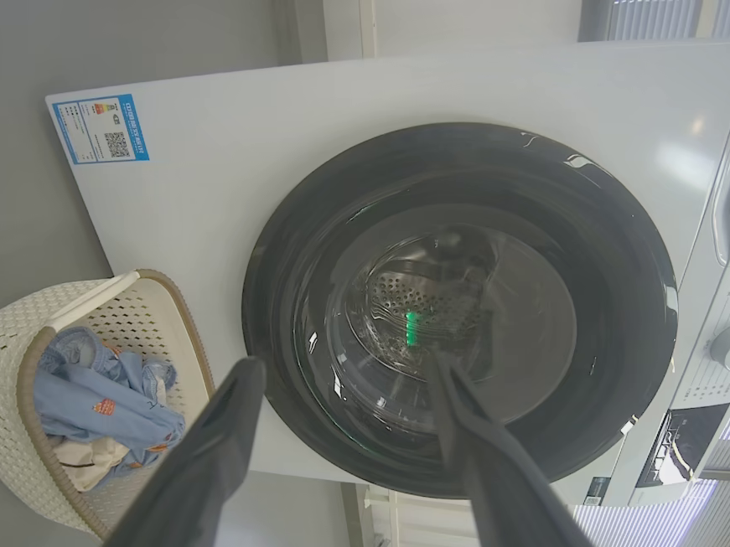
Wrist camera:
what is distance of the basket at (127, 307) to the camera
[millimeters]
507 mm
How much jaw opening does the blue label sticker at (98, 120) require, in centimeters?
6.5 cm
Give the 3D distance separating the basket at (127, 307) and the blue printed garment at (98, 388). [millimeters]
110 mm
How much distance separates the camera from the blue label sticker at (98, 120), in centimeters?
43.6 cm
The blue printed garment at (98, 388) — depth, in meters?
0.435 m
